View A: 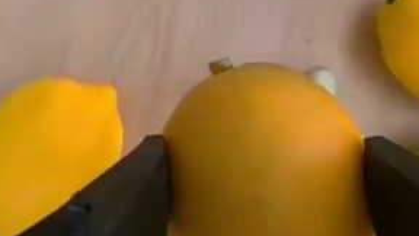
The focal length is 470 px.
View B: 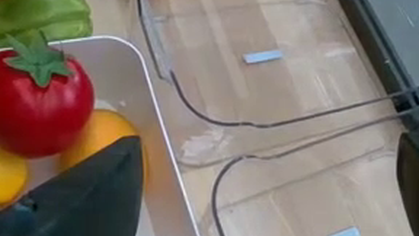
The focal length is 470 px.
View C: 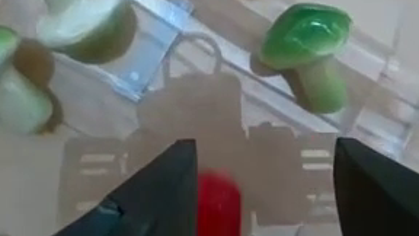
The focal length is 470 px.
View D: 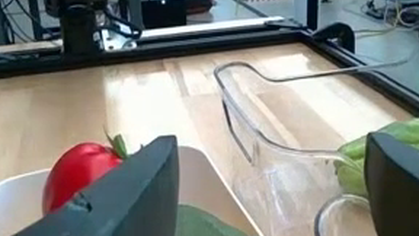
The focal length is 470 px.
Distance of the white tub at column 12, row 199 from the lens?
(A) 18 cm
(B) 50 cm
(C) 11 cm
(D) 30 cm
D
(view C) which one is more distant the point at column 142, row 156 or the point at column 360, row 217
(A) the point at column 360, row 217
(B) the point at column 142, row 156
B
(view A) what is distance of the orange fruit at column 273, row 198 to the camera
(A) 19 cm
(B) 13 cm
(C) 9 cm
C
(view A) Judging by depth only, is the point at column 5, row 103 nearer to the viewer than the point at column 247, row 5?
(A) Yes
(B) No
A
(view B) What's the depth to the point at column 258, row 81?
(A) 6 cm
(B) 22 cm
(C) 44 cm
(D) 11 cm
C
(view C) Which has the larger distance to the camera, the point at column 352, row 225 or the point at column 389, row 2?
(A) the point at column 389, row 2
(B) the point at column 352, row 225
A
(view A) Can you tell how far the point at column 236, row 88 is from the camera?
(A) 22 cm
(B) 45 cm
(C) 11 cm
C
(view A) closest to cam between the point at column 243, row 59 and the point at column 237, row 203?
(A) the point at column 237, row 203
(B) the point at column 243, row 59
A
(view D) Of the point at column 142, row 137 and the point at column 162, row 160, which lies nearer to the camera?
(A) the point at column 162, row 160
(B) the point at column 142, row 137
A
